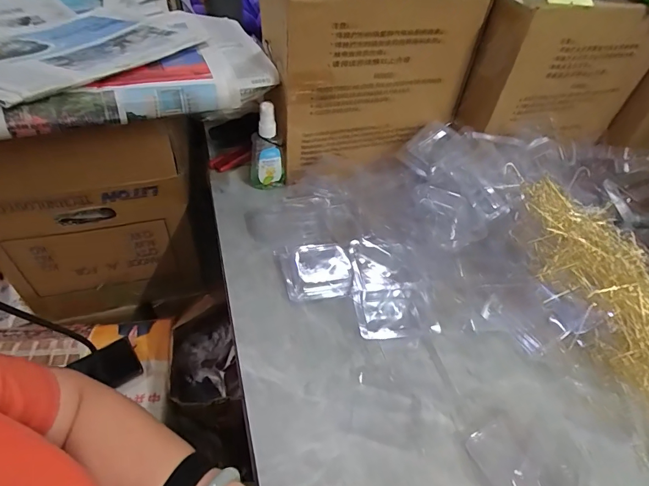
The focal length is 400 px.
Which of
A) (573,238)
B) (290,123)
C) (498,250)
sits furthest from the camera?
(290,123)

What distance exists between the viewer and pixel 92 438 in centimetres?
31.4

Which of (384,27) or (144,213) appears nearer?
(384,27)

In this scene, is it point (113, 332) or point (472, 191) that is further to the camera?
point (113, 332)

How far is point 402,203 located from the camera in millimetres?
570

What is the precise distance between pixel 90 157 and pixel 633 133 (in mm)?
855

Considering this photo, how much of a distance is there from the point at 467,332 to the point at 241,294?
272mm

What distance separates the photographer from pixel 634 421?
422 mm

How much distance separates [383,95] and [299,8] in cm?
17.8

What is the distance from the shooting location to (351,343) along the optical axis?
0.460 m

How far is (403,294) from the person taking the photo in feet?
1.630

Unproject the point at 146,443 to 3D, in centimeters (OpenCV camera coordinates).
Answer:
(-14.7, 16.5, 33.0)

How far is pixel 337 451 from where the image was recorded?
378 mm

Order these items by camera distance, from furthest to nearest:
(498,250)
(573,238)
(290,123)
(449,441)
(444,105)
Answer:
1. (444,105)
2. (290,123)
3. (498,250)
4. (573,238)
5. (449,441)

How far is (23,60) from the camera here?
514 mm

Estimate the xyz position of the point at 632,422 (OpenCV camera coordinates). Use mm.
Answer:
(323, 188, 421)

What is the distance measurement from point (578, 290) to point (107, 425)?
489 mm

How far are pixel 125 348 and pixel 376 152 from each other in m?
0.551

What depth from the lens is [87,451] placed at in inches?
12.02

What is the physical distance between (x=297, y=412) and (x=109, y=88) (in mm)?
411

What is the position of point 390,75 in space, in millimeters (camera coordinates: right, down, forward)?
(92, -236, 564)

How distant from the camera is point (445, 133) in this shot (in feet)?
2.100

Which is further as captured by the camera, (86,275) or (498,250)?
(86,275)
